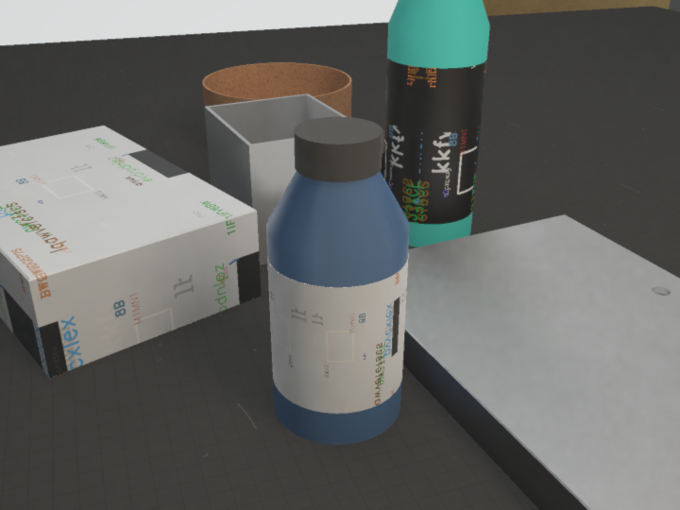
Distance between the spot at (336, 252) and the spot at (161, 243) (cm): 11.4
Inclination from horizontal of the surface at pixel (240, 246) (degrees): 90
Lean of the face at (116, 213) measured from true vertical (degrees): 90
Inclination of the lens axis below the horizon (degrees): 27
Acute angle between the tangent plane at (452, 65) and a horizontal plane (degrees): 89
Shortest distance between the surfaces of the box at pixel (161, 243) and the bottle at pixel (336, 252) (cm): 6.3
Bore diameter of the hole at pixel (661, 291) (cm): 0.8
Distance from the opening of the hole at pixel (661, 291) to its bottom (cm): 0.3
